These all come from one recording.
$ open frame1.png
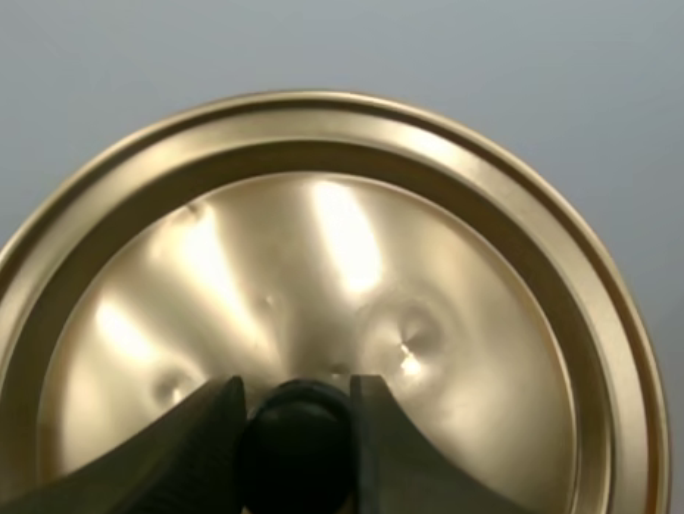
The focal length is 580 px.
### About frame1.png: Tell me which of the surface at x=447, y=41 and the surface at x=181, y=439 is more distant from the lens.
the surface at x=447, y=41

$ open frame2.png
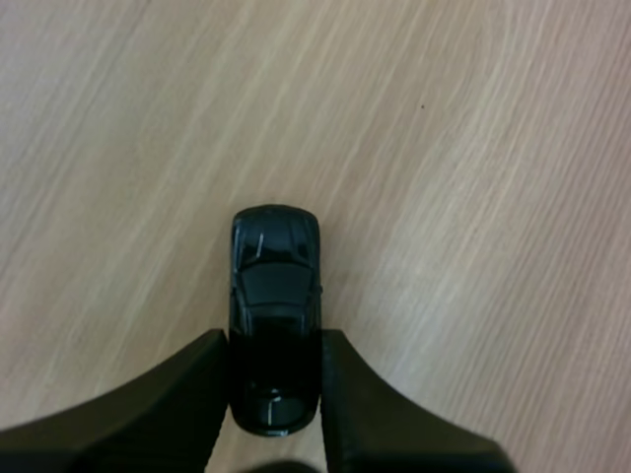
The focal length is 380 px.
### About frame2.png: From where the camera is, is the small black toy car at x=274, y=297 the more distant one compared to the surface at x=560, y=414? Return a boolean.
false

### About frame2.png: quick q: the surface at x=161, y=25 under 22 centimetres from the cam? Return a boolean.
true

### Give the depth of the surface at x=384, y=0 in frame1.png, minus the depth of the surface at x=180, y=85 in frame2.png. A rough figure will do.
25 centimetres

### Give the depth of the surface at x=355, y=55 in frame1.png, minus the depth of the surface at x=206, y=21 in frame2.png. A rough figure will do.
26 centimetres

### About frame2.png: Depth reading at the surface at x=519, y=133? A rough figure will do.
approximately 14 centimetres

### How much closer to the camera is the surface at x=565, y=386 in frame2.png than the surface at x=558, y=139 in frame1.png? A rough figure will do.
26 centimetres

